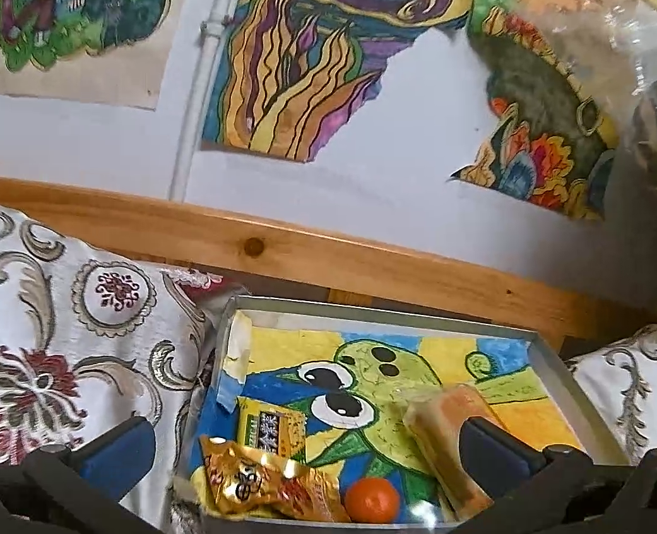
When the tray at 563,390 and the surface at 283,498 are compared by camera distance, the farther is the tray at 563,390.
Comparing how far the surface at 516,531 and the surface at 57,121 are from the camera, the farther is the surface at 57,121.
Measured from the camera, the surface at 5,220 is 11.5 in away.
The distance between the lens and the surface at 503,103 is 20.7 in.
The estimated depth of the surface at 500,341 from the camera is 20.2 in.
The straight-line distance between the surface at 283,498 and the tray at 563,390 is 13.0 in.
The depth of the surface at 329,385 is 16.3 in.
